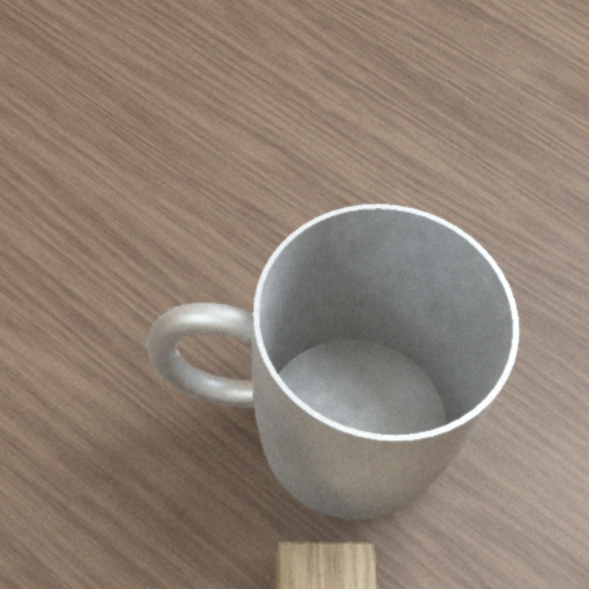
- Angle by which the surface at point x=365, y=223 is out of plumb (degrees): 0 degrees
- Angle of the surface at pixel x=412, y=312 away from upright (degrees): 4 degrees
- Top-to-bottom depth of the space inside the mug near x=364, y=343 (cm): 8.5 centimeters
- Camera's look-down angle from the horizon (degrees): 61 degrees
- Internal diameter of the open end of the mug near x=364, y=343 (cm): 7.7 centimeters
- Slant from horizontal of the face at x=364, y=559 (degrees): 0 degrees
